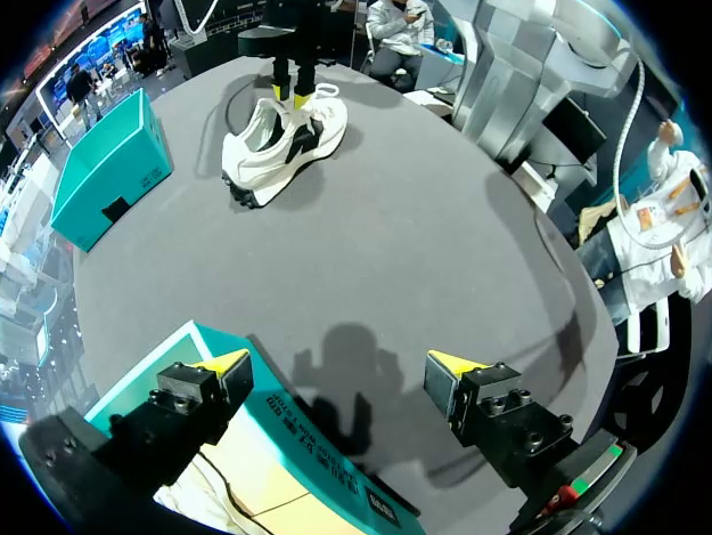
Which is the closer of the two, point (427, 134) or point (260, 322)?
point (260, 322)

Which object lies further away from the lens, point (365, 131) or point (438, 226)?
point (365, 131)

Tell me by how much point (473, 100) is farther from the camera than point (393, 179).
9 in

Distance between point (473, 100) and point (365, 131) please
21 in

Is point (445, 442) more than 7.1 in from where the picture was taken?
yes

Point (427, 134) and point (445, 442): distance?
23 in

